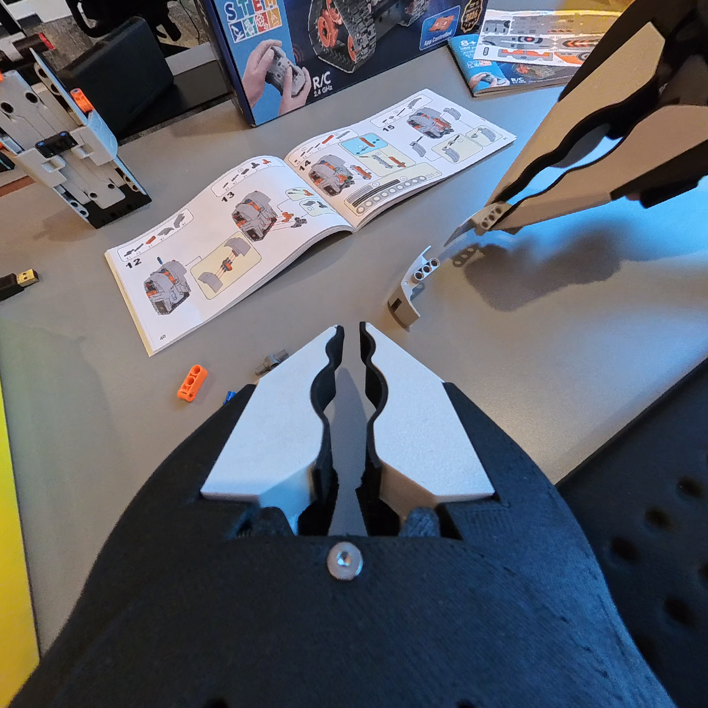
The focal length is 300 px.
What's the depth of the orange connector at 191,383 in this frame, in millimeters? 197 millimeters
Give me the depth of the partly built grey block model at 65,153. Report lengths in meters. 0.224 meters
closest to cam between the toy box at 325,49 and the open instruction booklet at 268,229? The open instruction booklet
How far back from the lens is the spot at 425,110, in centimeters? 30.8 centimeters
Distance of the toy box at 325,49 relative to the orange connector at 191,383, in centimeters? 35.7 centimeters
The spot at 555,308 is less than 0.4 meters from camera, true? Yes
